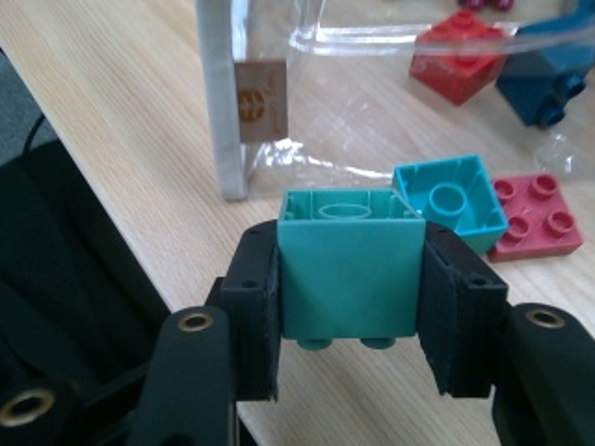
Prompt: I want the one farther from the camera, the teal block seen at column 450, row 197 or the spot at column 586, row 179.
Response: spot at column 586, row 179

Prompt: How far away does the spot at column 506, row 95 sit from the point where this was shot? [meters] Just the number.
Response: 0.185

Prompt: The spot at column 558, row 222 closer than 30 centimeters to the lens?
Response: Yes.

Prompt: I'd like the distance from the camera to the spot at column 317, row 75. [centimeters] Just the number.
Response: 20.5

